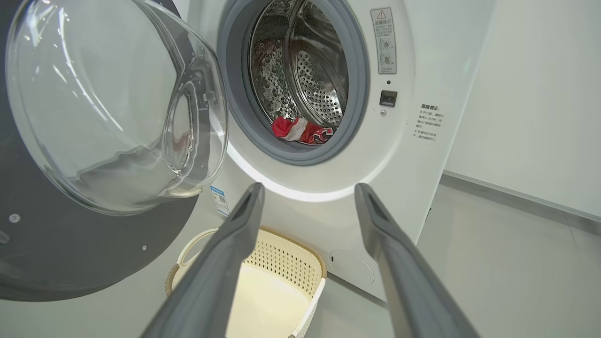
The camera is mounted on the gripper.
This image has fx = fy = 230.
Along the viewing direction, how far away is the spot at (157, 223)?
0.341 metres
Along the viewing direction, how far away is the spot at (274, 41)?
0.662 metres
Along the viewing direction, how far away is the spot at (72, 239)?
0.221 metres
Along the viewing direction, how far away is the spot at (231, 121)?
0.537 metres
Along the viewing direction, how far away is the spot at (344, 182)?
0.432 metres
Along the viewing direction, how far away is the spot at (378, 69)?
0.315 metres
